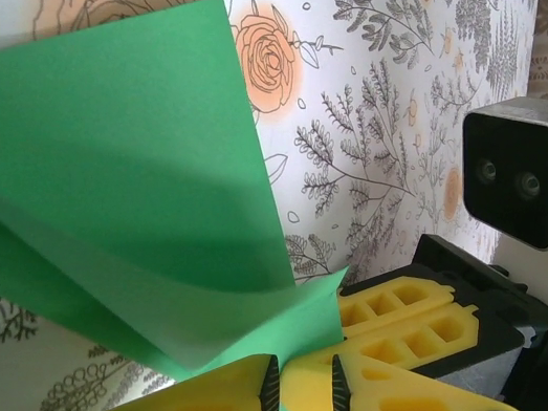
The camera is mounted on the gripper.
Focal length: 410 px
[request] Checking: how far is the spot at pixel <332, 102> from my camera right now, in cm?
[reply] 14.8cm, roughly.
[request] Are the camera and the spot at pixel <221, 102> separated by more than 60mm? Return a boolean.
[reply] True
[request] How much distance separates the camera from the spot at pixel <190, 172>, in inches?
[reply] Somewhere near 3.9in.
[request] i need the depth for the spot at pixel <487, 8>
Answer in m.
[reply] It's about 0.315m away.
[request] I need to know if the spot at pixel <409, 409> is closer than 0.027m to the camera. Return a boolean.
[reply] False
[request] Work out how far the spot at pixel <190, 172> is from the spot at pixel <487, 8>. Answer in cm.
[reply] My estimate is 32.2cm.
